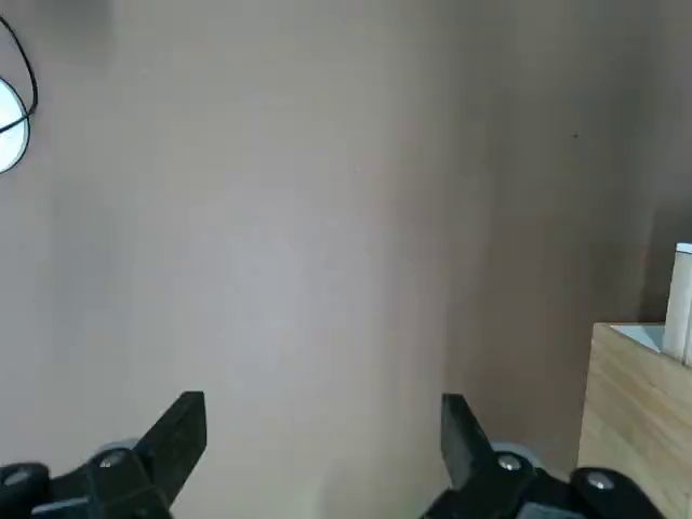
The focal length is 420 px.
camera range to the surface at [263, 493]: 66.6cm
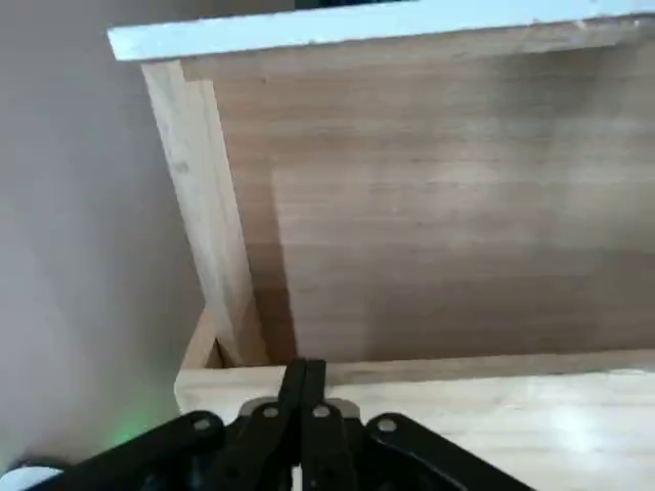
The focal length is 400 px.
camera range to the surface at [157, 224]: 35.3cm
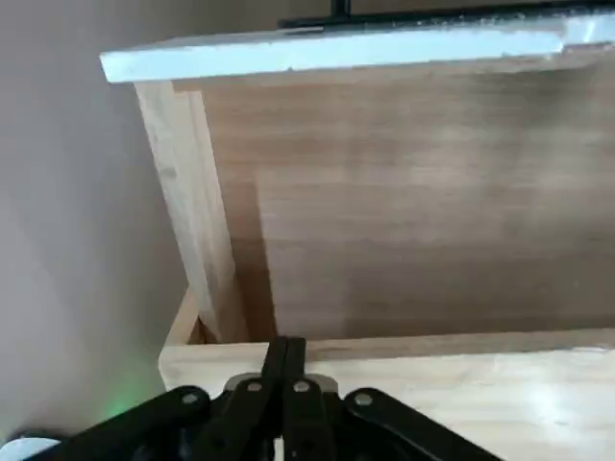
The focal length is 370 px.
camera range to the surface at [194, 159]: 17.4cm
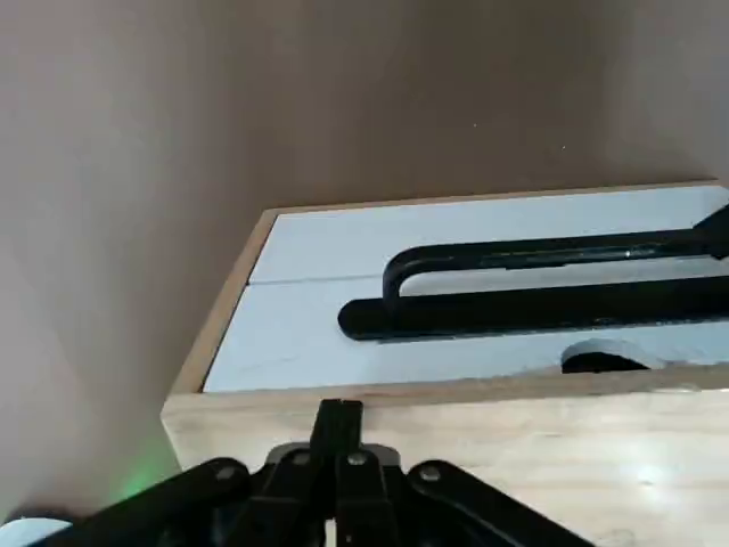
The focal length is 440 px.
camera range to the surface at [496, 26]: 27.7cm
